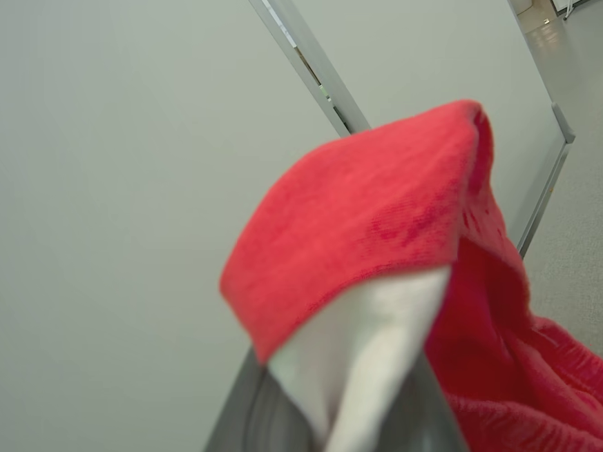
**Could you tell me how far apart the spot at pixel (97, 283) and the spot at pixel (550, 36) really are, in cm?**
Just about 375.9 cm.

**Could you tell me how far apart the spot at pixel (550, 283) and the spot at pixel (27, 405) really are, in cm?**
Just about 69.7 cm.

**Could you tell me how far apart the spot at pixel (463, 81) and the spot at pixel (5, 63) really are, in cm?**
Just about 97.6 cm.

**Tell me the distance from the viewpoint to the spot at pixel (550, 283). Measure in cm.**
Estimated at 48.9 cm.

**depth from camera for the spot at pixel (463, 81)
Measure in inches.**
Depth: 35.2 in.

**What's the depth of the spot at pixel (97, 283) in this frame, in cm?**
41.6 cm or so.

